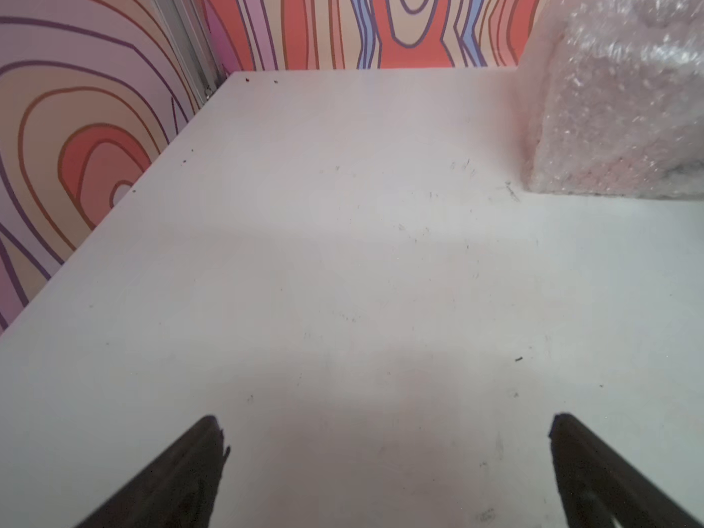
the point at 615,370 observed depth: 15.1 centimetres.
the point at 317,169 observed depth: 27.8 centimetres.
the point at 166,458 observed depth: 8.2 centimetres.
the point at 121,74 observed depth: 34.4 centimetres.
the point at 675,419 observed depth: 13.5 centimetres.
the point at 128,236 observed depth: 25.8 centimetres.
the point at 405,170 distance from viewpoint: 26.2 centimetres.
